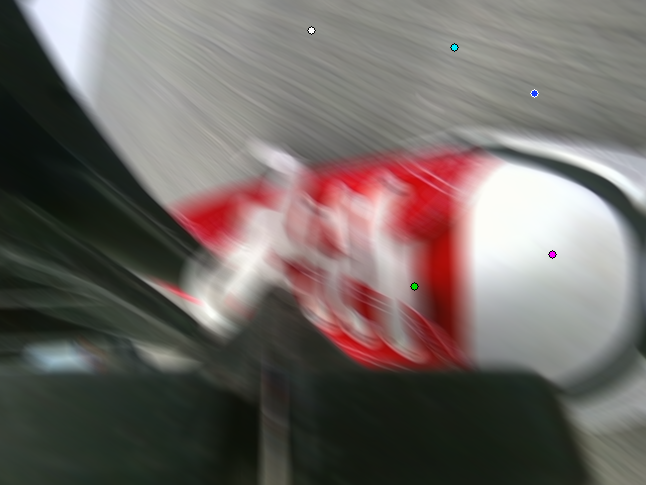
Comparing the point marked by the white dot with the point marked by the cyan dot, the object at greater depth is the point marked by the white dot.
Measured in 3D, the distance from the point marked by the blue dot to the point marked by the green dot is 3 inches.
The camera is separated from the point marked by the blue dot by 6 inches.
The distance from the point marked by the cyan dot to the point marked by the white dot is 4 inches.
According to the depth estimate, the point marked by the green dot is 5 inches from the camera.
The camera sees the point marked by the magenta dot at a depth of 4 inches.
